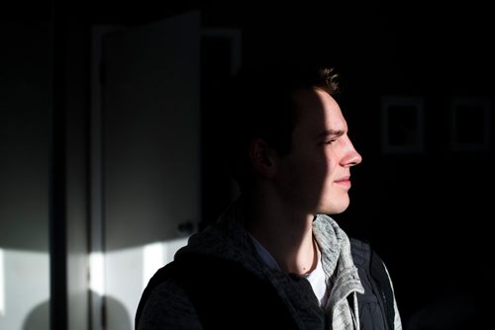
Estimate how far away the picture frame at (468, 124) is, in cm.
314.5
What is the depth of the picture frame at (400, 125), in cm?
310.7
